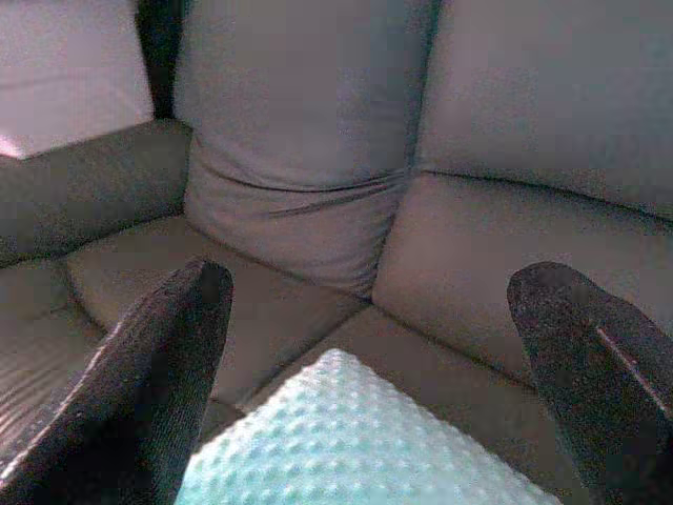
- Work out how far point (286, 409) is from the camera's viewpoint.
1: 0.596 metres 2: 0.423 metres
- 2
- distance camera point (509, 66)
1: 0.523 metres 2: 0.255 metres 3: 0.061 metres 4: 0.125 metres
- 1
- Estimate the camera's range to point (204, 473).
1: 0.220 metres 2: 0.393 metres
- 2
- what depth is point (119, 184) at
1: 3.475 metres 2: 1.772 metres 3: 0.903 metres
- 3
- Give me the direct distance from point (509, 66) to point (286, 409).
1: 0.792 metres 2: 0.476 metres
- 2
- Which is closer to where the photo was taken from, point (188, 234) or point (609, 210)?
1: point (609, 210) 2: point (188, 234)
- 1
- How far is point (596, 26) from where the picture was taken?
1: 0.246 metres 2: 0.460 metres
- 2
